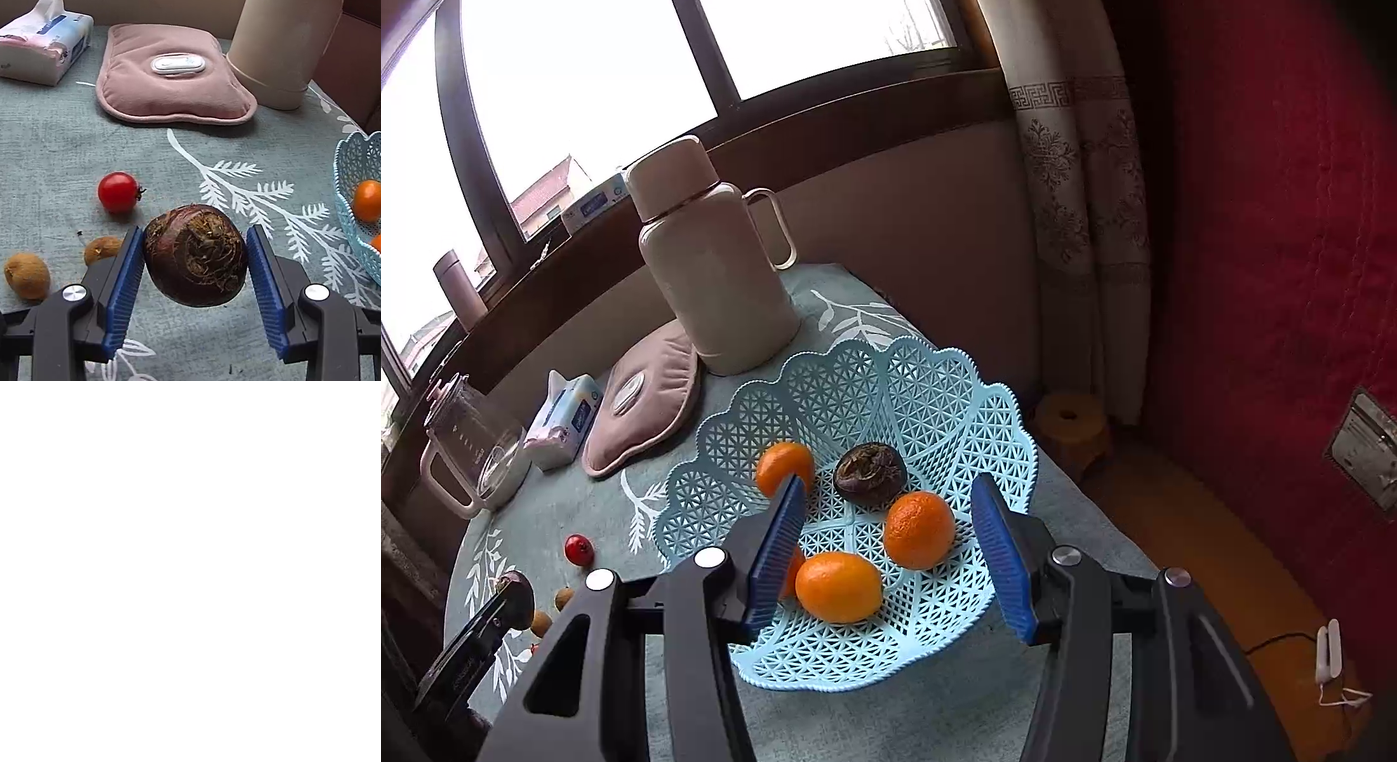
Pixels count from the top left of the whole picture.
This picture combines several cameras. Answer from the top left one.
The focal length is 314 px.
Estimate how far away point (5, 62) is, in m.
0.301
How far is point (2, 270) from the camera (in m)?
0.160
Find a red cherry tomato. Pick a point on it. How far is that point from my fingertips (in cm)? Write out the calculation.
Where the fingertips would meet: at (194, 235), depth ≈ 13.1 cm
Red cherry tomato: at (119, 193), depth ≈ 21.0 cm
Ahead = object depth − fingertip depth = 21.0 − 13.1 = 7.9 cm
Right of the fingertips ≈ -5.3 cm
Down from the fingertips ≈ -0.7 cm
Straight-line distance = √(ahead² + right² + down²) = √(7.9² + (-5.3)² + (-0.7)²) = 9.5 cm
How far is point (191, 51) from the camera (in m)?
0.363
